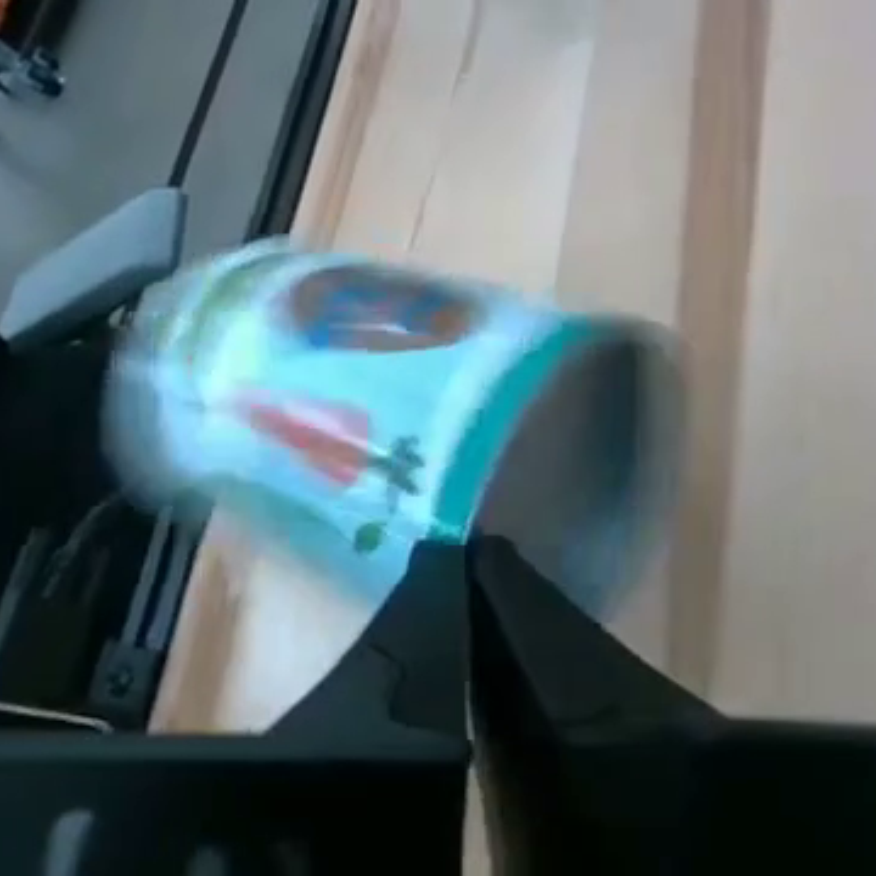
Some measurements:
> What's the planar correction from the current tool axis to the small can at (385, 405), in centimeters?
1.0 cm to the left, 2.1 cm up.
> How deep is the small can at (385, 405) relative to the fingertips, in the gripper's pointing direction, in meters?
0.011 m.
